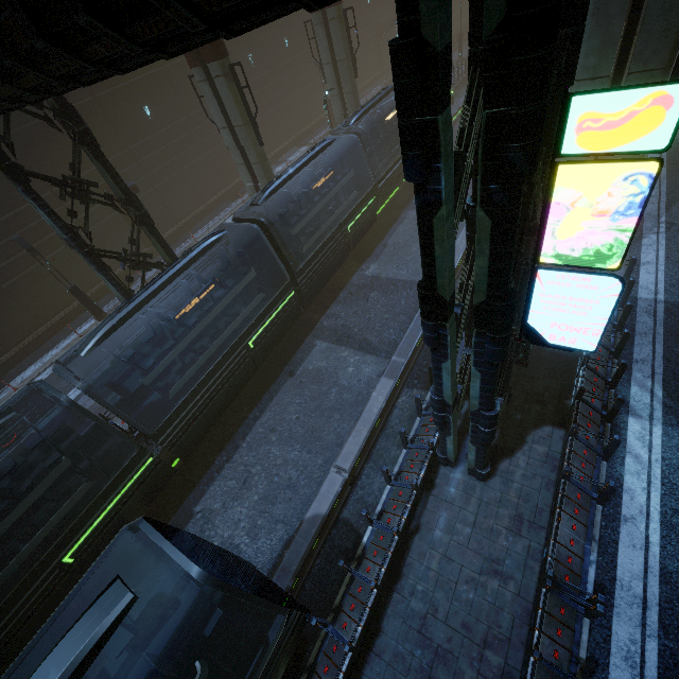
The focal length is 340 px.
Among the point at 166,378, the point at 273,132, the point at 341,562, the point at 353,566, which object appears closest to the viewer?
the point at 341,562

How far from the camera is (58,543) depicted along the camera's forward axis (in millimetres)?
9219

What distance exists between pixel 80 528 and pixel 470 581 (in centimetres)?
1056

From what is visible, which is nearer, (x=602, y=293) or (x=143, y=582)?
(x=602, y=293)

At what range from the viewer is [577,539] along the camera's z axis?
7.70 metres

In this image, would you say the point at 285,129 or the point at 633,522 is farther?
the point at 285,129

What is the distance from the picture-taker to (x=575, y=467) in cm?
848

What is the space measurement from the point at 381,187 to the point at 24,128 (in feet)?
67.9

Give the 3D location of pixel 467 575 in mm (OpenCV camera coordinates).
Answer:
(3057, 5644, 8117)

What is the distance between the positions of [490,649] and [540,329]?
713 cm

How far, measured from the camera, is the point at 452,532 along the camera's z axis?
28.8 ft

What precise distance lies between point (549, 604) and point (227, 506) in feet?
31.6

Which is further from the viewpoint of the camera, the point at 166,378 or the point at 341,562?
the point at 166,378

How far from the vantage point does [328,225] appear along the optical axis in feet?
54.2

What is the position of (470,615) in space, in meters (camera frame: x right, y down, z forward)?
(2.94, 6.21, 7.63)

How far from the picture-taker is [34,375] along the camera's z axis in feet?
60.8

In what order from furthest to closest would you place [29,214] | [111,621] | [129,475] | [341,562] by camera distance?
[29,214], [129,475], [341,562], [111,621]

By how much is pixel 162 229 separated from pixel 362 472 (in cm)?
2573

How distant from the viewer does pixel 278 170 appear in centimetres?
3077

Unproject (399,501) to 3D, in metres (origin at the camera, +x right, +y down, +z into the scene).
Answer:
(1.60, 4.32, 9.05)

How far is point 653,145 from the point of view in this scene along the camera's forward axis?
9.41 feet

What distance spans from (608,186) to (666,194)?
17.9 meters

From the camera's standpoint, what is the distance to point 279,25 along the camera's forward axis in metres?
32.2
